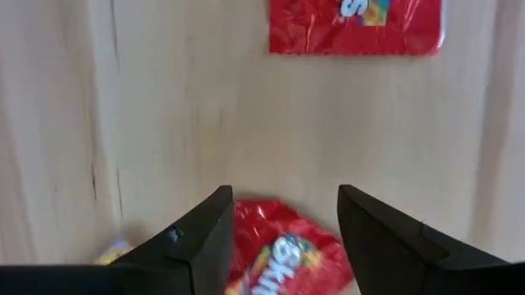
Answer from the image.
By how much should the gripper move forward to bring its tips level with the red packet at (285, 260)?
0.8 inches.
To get the tool pointing straight at the red packet at (285, 260), which way do I go and by how much?
1) left 0.0 inches and up 1.7 inches 2) left 0.0 inches and down 1.7 inches
2) left 0.0 inches and down 1.7 inches
